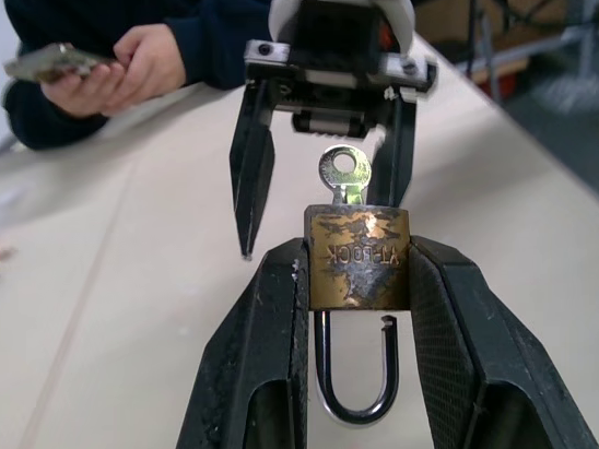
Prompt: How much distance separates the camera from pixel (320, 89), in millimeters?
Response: 167 millimeters

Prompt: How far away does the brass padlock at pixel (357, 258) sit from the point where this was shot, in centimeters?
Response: 9.9 centimeters

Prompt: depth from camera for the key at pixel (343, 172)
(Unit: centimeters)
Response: 12.0 centimeters

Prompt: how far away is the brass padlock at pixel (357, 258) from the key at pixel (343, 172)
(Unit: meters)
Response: 0.031 meters

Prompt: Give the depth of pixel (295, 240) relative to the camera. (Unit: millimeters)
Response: 96 millimeters

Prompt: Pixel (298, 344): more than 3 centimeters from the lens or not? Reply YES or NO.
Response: YES

